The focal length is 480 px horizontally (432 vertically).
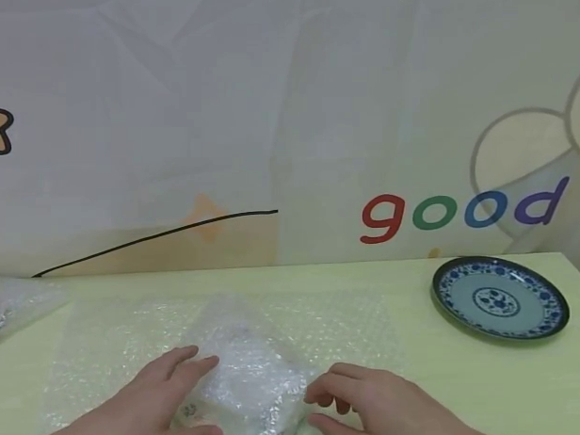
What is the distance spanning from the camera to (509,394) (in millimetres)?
517

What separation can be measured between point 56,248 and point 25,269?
2.49 inches

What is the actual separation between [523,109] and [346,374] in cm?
39.7

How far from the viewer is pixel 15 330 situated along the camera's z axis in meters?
0.524

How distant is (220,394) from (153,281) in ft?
0.758

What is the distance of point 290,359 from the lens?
20.82 inches

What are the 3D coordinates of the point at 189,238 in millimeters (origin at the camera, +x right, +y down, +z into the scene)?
(-133, 30, 621)

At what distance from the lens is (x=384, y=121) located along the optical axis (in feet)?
1.917

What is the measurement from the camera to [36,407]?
0.451 m

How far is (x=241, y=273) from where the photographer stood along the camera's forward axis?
66.4cm

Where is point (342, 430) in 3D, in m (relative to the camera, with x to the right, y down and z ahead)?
(0.044, 0.200, 0.404)

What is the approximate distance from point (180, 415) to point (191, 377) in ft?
0.209

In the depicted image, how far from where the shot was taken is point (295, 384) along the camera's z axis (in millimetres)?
468

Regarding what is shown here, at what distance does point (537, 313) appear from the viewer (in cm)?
62.4

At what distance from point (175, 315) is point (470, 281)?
0.383 metres

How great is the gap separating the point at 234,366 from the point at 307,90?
1.091 feet

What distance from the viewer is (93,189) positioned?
1.797ft

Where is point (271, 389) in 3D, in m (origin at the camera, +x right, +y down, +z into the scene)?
(-0.018, 0.187, 0.459)
